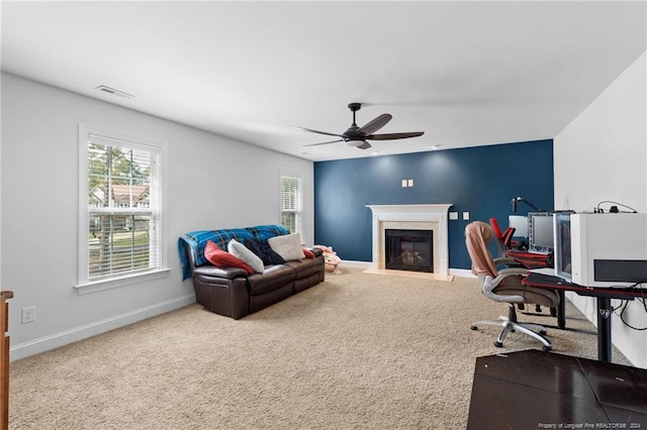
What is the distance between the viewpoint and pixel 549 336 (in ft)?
9.72

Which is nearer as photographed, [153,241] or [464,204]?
[153,241]

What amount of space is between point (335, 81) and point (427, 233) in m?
4.20

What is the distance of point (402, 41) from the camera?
6.89 feet

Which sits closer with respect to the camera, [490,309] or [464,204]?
[490,309]

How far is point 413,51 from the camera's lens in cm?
224

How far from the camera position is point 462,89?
9.73 ft

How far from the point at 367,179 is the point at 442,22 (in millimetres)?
4827

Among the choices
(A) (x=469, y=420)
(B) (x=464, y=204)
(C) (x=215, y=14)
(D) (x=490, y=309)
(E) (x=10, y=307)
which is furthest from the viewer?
(B) (x=464, y=204)

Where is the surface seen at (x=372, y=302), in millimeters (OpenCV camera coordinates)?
(678, 1209, 4184)

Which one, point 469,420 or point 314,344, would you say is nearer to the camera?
point 469,420

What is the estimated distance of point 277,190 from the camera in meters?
6.07

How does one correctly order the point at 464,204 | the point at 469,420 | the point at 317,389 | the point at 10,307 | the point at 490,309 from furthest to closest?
the point at 464,204
the point at 490,309
the point at 10,307
the point at 317,389
the point at 469,420

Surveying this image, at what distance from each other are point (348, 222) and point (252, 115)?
12.5 ft

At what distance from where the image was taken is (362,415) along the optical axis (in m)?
1.87

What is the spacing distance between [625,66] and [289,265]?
4.08 metres

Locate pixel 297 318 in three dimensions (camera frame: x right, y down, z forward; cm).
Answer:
(-30, 122, 356)

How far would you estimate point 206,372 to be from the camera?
2371 mm

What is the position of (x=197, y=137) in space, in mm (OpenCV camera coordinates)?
(-1805, -1109, 4340)

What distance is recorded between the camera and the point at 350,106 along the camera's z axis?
3.34m

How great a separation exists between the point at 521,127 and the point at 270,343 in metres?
4.43

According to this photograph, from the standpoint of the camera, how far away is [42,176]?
2.77 metres

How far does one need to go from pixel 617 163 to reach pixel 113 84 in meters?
4.58
